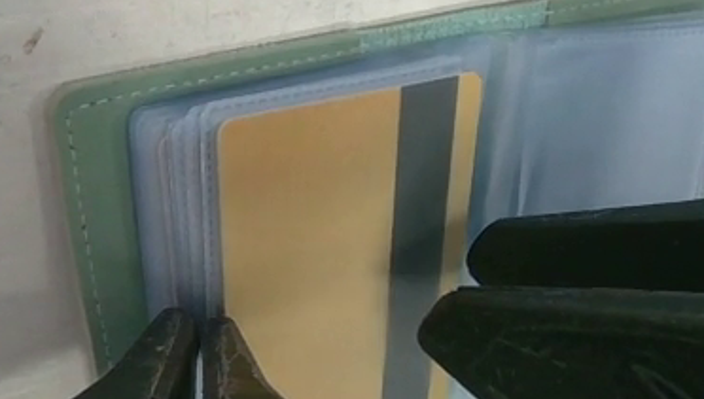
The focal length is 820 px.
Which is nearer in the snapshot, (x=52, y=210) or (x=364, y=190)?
(x=52, y=210)

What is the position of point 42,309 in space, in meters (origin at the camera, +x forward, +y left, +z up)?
(0.141, 0.056, -0.020)

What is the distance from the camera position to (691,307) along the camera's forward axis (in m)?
0.131

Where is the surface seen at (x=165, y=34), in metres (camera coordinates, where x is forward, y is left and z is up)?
(0.133, 0.031, 0.027)

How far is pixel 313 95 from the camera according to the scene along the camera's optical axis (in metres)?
0.148

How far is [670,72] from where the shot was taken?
0.661 feet

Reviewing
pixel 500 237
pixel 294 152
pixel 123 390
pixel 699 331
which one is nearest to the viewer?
pixel 123 390

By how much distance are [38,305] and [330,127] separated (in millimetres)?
62

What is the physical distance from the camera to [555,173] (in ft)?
0.629

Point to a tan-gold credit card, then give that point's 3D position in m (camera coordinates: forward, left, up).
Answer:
[309,248], at (0.158, 0.009, -0.009)

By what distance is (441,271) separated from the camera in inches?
7.06

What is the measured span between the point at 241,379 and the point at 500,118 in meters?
0.093

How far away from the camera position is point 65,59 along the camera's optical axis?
4.92 inches

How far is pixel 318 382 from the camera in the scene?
0.170m

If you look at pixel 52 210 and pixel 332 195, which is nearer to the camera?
pixel 52 210

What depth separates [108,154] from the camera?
0.442 feet

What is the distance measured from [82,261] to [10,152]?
0.025 meters

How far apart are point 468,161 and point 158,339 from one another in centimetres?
7.9
